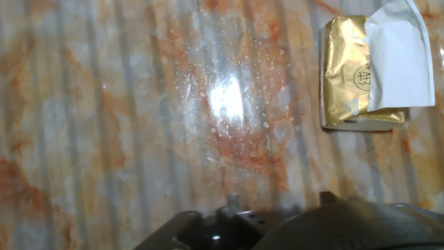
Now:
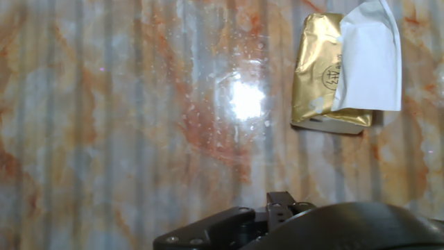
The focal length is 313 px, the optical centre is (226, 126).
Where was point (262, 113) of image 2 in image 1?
[291, 119]
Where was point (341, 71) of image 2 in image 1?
[372, 71]
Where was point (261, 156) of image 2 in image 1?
[296, 162]
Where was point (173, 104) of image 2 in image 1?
[200, 119]
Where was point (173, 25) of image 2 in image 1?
[192, 39]
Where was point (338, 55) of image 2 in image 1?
[367, 56]
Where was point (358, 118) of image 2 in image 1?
[392, 115]
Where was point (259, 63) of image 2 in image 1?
[282, 69]
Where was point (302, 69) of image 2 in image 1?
[331, 72]
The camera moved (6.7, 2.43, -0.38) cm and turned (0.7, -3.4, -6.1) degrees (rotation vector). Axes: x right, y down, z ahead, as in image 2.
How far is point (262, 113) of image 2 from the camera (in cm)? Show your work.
In image 1: (291, 119)
Lens distortion: small
Without the rotation = (291, 119) rotated by (-0.7, 3.4, 6.1) degrees = (311, 131)
Shift in x = 311 − 262 = 49 px
Pixels from centre = 311 − 226 = 85 px
Depth = (focal length × move right − pixels from centre × move ahead) ÷ shift = (313 × 6.7 − 85 × (-0.38)) ÷ 49 = (2097.1 − (-32.3)) ÷ 49 = 2129.4 ÷ 49 = 43.5 cm
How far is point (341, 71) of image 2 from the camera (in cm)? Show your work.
In image 1: (372, 71)
Lens distortion: small
Without the rotation = (372, 71) rotated by (-0.7, 3.4, 6.1) degrees = (400, 91)
Shift in x = 400 − 341 = 59 px
Pixels from centre = 400 − 226 = 174 px
Depth = (focal length × move right − pixels from centre × move ahead) ÷ shift = (313 × 6.7 − 174 × (-0.38)) ÷ 59 = (2097.1 − (-66.12)) ÷ 59 = 2163.22 ÷ 59 = 36.7 cm
